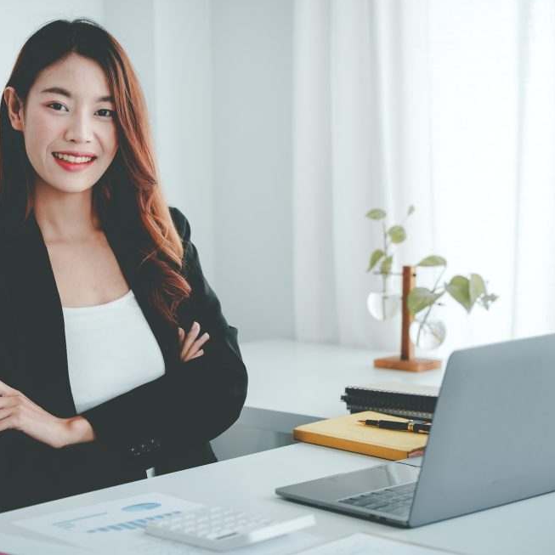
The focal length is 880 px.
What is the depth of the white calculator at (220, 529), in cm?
97.9
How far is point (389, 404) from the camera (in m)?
1.613
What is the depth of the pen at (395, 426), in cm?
148.2
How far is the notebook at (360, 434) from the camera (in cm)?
143.5
